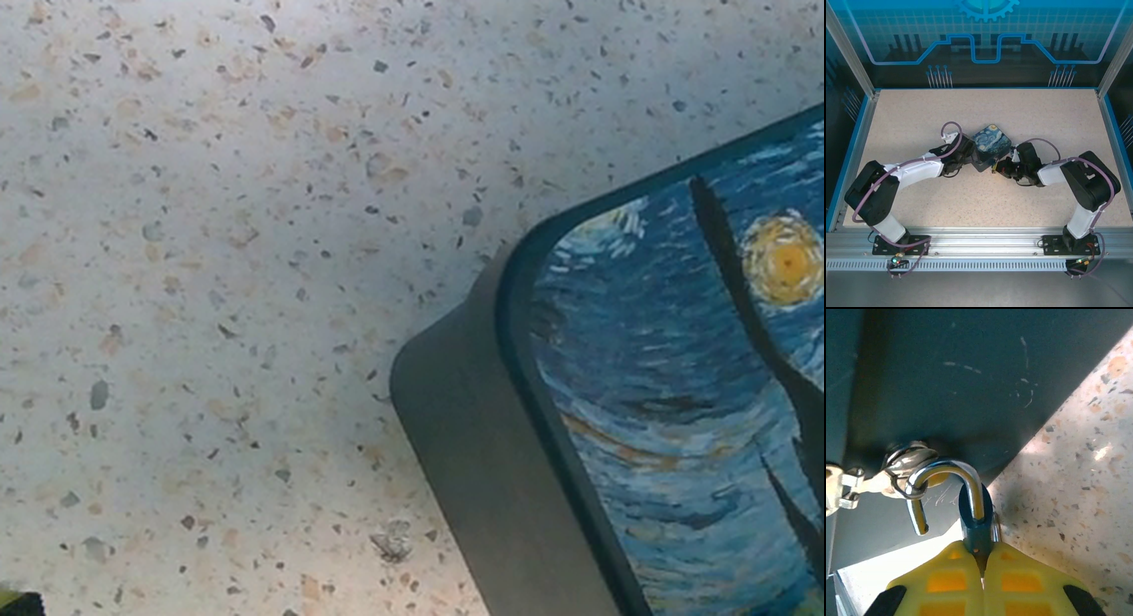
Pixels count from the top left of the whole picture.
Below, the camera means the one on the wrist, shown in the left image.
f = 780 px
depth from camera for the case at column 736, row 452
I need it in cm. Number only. 9.3
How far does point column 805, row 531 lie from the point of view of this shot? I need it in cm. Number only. 9.3
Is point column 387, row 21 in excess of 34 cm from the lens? no
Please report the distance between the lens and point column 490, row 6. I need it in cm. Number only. 18.4
